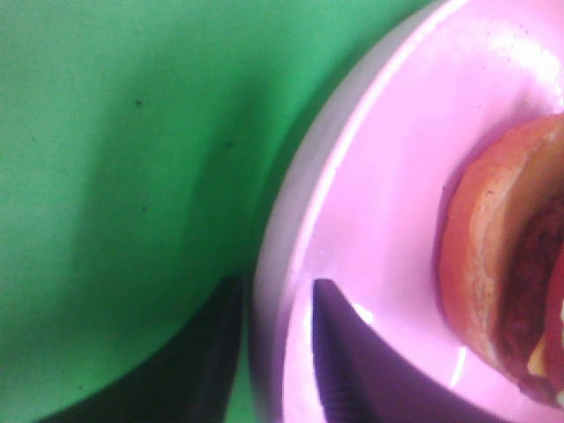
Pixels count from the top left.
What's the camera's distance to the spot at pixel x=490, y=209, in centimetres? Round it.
14 cm.
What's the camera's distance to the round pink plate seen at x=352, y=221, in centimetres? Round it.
12 cm.
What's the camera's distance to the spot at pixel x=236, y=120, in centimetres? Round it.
11 cm.
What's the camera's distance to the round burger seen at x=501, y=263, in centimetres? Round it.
14 cm.
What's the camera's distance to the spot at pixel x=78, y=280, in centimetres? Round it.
9 cm.
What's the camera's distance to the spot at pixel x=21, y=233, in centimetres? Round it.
9 cm.
